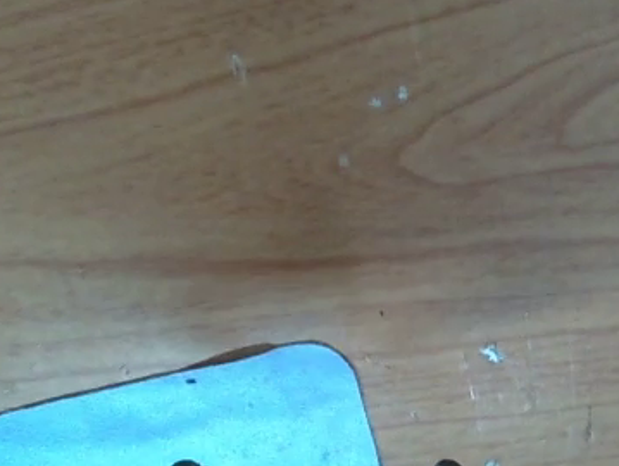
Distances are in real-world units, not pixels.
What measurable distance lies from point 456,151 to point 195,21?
45 millimetres

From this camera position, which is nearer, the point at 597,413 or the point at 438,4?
the point at 438,4

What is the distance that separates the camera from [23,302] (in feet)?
0.37

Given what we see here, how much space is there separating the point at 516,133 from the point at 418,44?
21 mm

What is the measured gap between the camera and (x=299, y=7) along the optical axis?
3.97 inches

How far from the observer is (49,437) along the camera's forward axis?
11.9 cm

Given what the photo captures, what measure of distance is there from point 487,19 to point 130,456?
0.10 metres

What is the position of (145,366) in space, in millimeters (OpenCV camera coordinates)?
(-28, 23, 116)

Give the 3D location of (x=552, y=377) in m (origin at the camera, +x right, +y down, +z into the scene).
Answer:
(0.044, 0.026, 0.120)

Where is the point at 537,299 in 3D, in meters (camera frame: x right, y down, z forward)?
(0.039, 0.011, 0.116)

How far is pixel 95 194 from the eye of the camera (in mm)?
107

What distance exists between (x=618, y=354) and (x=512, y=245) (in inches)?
1.16

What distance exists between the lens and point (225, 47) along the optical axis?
0.334 feet

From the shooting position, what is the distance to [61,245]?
110mm

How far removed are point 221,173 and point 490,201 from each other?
0.143ft

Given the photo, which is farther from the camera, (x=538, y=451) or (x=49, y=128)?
(x=538, y=451)

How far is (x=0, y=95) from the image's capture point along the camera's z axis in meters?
0.10

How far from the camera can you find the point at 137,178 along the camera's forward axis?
0.351 ft

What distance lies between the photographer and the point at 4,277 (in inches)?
4.35
